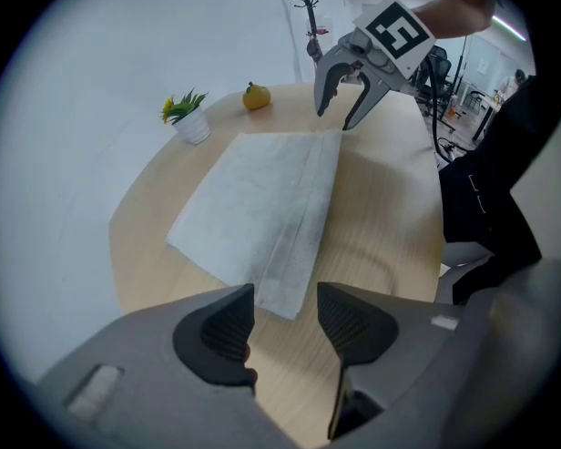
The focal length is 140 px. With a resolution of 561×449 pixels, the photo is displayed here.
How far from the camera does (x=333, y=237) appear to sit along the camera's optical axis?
0.510ft

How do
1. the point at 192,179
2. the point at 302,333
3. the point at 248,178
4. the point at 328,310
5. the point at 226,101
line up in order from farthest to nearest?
the point at 226,101 > the point at 192,179 > the point at 248,178 > the point at 302,333 > the point at 328,310

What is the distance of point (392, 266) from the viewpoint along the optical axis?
12.4 centimetres

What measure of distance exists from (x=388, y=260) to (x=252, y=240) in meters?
0.166

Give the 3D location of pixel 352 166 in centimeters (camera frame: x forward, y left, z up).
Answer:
(19.0, -11.4, 9.1)

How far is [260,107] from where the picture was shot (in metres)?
0.372

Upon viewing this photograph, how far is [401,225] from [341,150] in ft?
0.506

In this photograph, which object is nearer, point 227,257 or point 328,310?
point 328,310

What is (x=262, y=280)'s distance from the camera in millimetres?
154

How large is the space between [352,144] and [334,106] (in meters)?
0.194

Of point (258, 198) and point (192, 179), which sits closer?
point (258, 198)

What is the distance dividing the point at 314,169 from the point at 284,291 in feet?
0.584

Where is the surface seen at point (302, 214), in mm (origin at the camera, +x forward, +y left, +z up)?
(177, -29, 13)

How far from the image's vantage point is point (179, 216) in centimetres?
24.0

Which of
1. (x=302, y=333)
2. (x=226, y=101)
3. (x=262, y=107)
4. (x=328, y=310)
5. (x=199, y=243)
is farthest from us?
(x=226, y=101)

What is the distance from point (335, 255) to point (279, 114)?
15.45 inches

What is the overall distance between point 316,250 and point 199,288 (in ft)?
0.543

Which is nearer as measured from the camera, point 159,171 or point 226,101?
point 159,171

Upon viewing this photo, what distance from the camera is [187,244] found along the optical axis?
205 mm

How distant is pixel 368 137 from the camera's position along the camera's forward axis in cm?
20.8

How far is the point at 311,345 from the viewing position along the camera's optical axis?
0.373ft

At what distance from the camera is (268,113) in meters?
0.341

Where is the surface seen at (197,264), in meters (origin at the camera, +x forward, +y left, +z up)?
(0.184, 0.124, -0.061)
